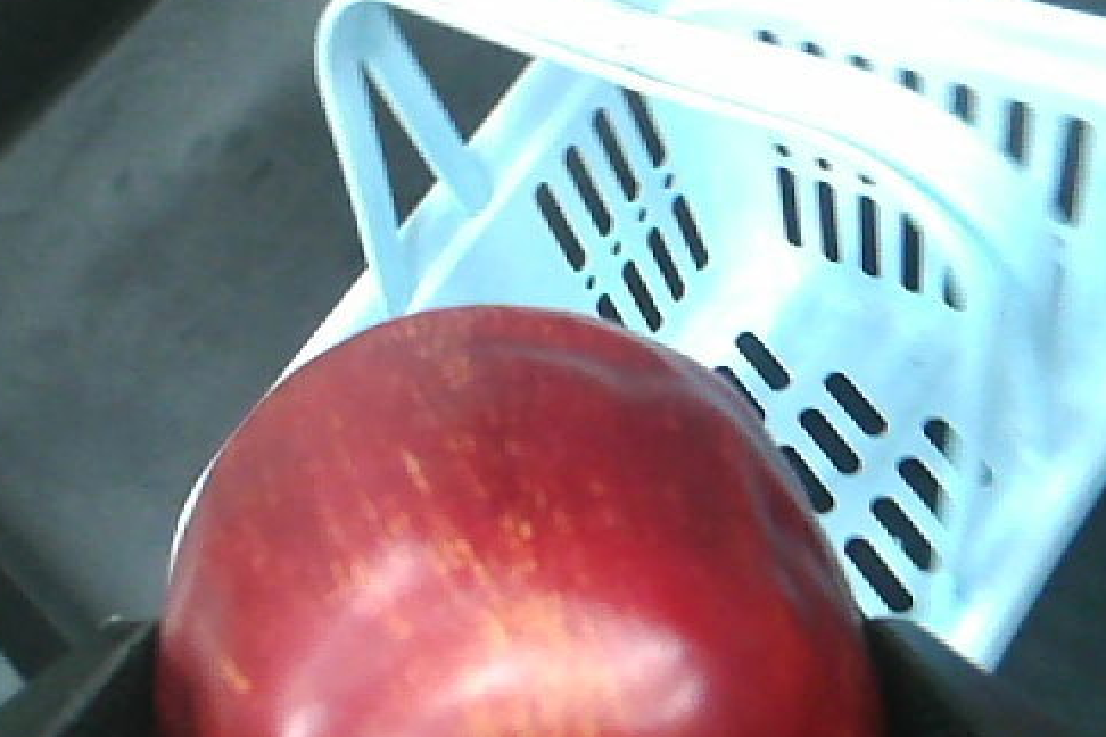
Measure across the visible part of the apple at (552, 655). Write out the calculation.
Actual size ≈ 6.7 cm
Edges: (162, 655), (865, 655)
Apparent size = 865 - 162 = 703 px
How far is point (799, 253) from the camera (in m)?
0.45
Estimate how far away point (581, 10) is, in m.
0.24
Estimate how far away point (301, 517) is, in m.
0.10
